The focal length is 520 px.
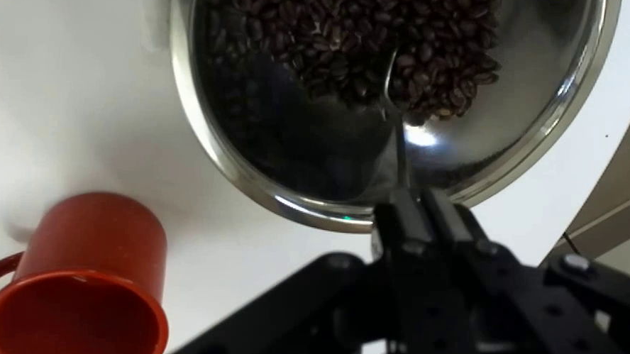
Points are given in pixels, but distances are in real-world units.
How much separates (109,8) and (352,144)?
0.478ft

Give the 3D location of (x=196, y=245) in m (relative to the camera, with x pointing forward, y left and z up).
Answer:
(0.357, 0.080, -0.047)

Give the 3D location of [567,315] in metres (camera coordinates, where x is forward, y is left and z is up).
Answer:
(0.097, -0.047, -0.026)

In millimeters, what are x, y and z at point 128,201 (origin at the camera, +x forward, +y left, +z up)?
(326, 116, -15)

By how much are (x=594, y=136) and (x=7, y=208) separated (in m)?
0.386

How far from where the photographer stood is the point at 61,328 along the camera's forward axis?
306mm

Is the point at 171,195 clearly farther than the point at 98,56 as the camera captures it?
Yes

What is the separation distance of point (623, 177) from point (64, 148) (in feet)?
4.744

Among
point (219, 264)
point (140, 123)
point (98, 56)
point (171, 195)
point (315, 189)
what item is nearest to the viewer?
point (315, 189)

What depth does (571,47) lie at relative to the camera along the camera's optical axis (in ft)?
0.795

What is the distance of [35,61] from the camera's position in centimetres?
27.9

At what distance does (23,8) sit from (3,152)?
8.6 centimetres

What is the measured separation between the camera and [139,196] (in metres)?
0.331

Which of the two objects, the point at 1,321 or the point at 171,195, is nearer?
the point at 1,321

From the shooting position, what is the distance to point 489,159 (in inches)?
10.29

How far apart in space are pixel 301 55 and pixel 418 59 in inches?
2.56

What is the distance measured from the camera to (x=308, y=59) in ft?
0.923

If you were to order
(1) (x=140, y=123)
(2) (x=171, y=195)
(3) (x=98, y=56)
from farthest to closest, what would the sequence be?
(2) (x=171, y=195) > (1) (x=140, y=123) > (3) (x=98, y=56)

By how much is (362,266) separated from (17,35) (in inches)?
9.50

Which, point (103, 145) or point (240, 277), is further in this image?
point (240, 277)

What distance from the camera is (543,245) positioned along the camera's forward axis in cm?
40.5

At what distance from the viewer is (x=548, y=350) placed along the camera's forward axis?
88 mm

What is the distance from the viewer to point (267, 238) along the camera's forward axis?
14.29 inches
